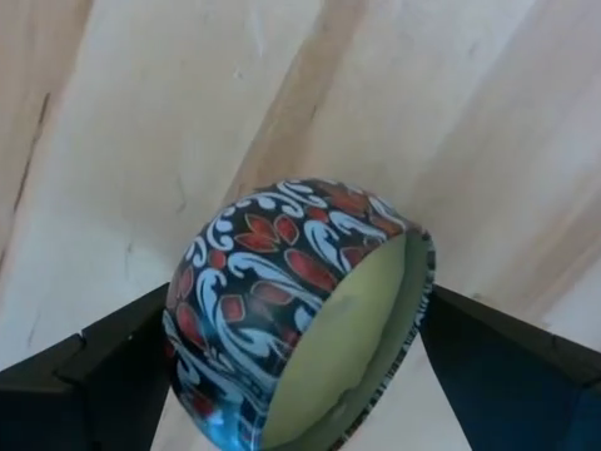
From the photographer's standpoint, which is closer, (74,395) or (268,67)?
(74,395)

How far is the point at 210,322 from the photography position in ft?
0.230

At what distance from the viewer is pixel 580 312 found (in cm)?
15.7

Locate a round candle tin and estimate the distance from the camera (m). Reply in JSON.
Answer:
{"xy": [293, 315], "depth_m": 0.067}

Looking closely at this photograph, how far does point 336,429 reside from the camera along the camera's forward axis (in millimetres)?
105

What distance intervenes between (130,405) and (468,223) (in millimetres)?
106

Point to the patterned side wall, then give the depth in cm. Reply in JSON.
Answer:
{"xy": [189, 331], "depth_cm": 7.3}

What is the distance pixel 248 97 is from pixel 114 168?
0.126ft

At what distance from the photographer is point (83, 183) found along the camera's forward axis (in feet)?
0.325

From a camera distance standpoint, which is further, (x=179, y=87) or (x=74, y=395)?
(x=179, y=87)

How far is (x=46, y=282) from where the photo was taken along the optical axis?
0.109 metres

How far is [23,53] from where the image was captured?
8.4cm

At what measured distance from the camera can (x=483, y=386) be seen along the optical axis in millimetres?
83

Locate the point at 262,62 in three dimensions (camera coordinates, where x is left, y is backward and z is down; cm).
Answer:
(0.9, -9.6, -3.9)

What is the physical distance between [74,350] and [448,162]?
10.3 centimetres

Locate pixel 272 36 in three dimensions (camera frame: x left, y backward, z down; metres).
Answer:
(0.007, -0.094, -0.044)

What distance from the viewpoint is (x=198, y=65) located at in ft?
0.307

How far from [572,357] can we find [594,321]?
113 mm
